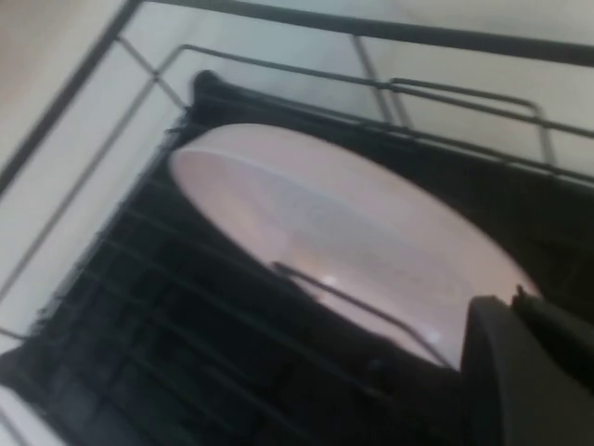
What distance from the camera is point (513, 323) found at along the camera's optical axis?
99mm

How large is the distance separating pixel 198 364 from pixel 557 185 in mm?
250

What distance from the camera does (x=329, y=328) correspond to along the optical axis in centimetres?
34.7

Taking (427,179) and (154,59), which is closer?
(427,179)

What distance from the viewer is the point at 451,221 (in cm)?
18.3

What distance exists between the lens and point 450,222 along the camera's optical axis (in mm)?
183

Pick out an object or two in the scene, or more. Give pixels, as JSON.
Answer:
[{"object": "plate", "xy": [353, 232]}]

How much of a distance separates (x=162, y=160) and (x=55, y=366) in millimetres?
185

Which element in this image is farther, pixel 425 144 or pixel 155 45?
pixel 155 45

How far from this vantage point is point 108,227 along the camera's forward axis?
1.552ft

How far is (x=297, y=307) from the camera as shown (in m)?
0.36

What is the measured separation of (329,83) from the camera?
1.461ft

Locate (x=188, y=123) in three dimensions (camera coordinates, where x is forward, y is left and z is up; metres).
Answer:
(0.477, 0.085, 0.090)

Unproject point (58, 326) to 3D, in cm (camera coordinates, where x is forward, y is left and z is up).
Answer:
(45.7, 18.7, -7.9)

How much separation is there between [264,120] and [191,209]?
3.60 inches

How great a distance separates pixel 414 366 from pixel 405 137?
0.507 feet

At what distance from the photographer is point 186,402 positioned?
14.66 inches

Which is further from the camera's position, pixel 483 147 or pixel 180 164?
pixel 483 147
